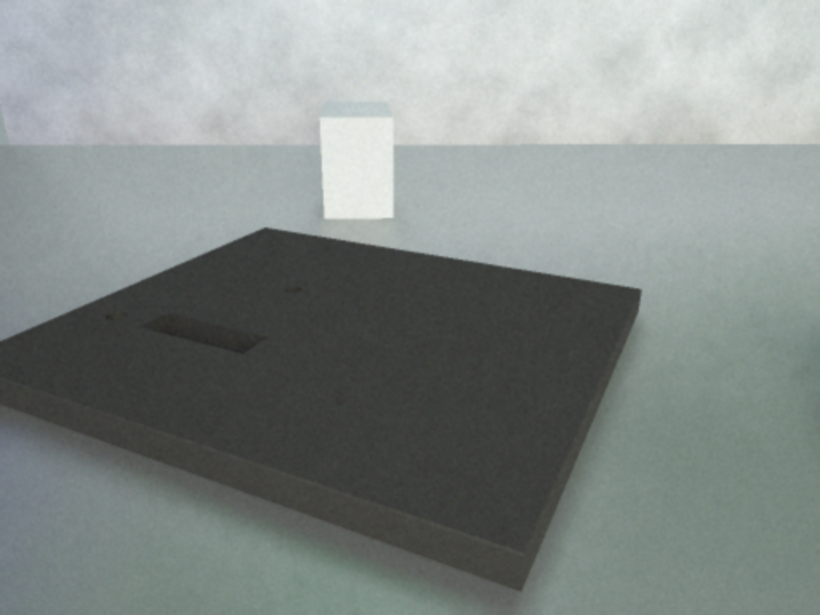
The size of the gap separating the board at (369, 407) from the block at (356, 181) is 2.3 inches.
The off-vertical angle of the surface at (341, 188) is 0 degrees.
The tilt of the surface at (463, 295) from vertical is 90 degrees.
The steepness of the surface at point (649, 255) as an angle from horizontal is 0 degrees.
